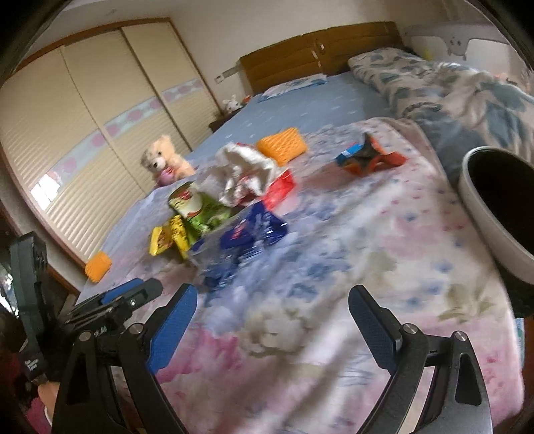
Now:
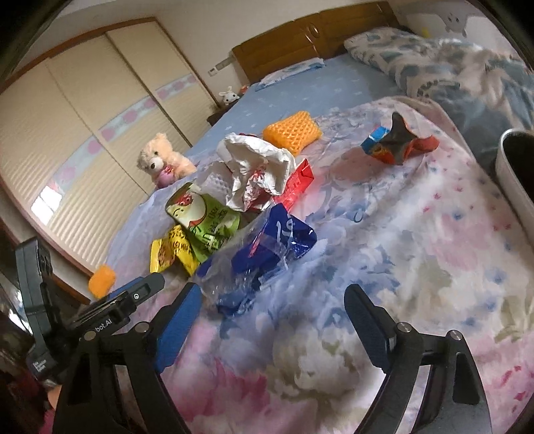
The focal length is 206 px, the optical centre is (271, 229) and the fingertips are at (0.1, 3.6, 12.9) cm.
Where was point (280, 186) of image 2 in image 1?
[264, 188]
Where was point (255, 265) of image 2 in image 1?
[237, 245]
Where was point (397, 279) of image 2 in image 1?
[350, 264]
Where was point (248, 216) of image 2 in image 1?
[236, 211]
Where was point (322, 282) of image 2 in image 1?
[288, 263]
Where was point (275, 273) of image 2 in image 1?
[253, 254]
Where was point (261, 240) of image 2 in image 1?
[243, 226]
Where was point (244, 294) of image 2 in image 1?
[226, 268]
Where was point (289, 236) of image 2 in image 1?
[266, 225]
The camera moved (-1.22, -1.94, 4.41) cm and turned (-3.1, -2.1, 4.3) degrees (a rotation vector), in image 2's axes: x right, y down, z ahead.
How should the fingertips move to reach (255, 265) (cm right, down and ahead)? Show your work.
In image 1: (237, 245)
Lens distortion: small
Corrected for the turn = (237, 245) rotated by (3.1, 2.1, -4.3) degrees = (246, 236)
Shift in y = 236 − 265 = -29 px
Pixels from centre = 236 − 229 = 7 px
Depth = (focal length × move down − pixels from centre × move ahead) ÷ shift = (206 × (-1.94) − 7 × 4.41) ÷ (-29) = (-399.64 − 30.87) ÷ (-29) = -430.51 ÷ (-29) = 14.8 cm
Right of the camera = (x − centre x) × depth ÷ focal length = (255 − 271) × 14.8 ÷ 206 = -1.1 cm
Down from the camera = (y − centre y) × depth ÷ focal length = (265 − 229) × 14.8 ÷ 206 = 2.6 cm
From the fingertips = (right, down, depth) − fingertips = (-1.1, 2.6, 14.8) − (0.1, 3.6, 12.9) = (-1.2, -1.0, 1.9) cm
Between the fingers? no
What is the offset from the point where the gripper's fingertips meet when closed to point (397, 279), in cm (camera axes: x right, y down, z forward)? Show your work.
In image 1: (350, 264)
Lens distortion: too large to triangulate
Depth ≈ 11.9 cm
Right of the camera ≈ 8.6 cm
Down from the camera ≈ 3.5 cm
From the fingertips = (right, down, depth) − fingertips = (8.6, 3.5, 11.9) − (0.1, 3.6, 12.9) = (8.5, -0.1, -1.0) cm
Between the fingers? no
